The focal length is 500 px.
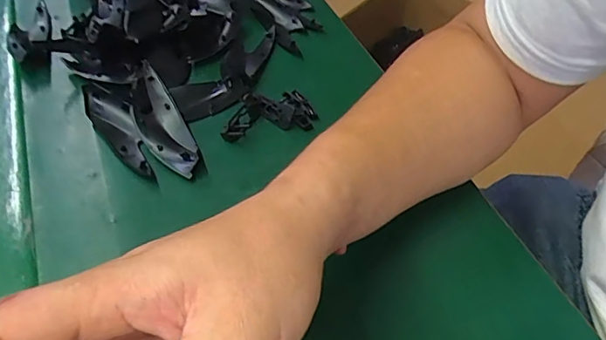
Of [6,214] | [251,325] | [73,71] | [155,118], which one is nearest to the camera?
[251,325]

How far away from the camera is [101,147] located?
359 mm

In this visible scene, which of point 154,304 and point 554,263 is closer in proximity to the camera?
point 154,304

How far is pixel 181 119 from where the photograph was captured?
1.241ft

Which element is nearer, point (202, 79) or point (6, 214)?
point (6, 214)

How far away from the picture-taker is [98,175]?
13.69 inches

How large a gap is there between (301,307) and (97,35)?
302 millimetres

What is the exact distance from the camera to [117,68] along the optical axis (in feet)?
1.323

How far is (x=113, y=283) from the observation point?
179mm

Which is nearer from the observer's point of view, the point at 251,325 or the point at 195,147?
the point at 251,325

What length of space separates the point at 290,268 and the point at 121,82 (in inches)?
10.36

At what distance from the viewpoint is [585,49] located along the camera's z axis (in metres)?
0.298

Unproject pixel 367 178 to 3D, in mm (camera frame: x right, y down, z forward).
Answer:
(33, 4, 257)

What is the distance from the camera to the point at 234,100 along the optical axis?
39.8 centimetres

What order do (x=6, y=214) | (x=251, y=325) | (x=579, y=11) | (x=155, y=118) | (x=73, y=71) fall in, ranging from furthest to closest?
(x=73, y=71), (x=155, y=118), (x=6, y=214), (x=579, y=11), (x=251, y=325)

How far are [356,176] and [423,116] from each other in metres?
0.073

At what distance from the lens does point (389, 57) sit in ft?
3.765

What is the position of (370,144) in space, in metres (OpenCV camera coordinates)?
(0.036, -0.014, 0.263)

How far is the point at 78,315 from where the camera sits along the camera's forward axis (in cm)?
17.2

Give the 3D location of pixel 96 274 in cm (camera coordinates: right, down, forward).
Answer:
(-7.5, 3.8, 18.1)

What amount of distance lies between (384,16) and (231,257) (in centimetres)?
97.6

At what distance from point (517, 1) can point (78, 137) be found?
0.318 m

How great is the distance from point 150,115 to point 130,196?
2.75 inches
